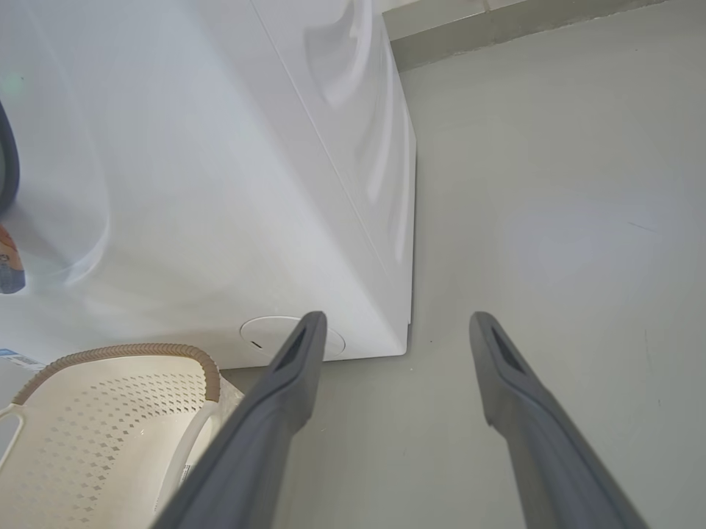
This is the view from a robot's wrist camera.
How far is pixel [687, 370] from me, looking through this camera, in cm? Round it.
29cm

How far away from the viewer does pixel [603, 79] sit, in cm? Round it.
55cm

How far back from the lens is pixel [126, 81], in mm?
177mm

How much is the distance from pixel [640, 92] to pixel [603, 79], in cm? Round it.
7cm

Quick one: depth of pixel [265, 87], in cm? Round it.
20cm

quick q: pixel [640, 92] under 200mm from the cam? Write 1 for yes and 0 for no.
0

